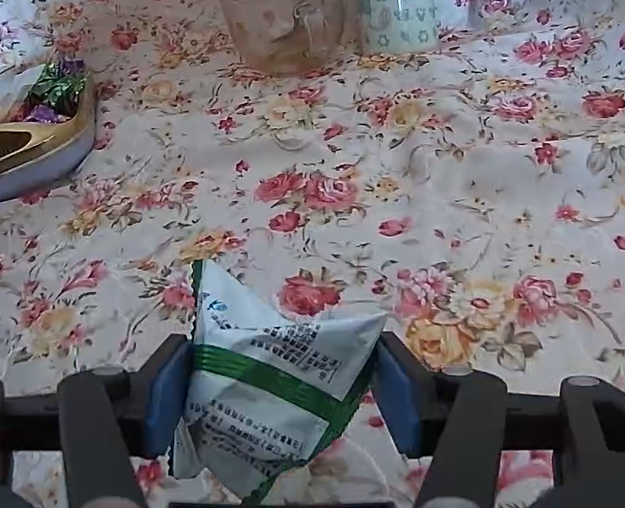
How far away from the viewer does the cup near (282, 22) sit?
A. 0.283 metres
B. 0.188 metres
C. 0.125 metres
D. 0.426 metres
D
How far away from the viewer does the spot at (454, 235) sit?
A. 0.262 metres
B. 0.181 metres
A
How far away from the viewer does the spot at (559, 252) sit?
A. 0.241 metres
B. 0.130 metres
A
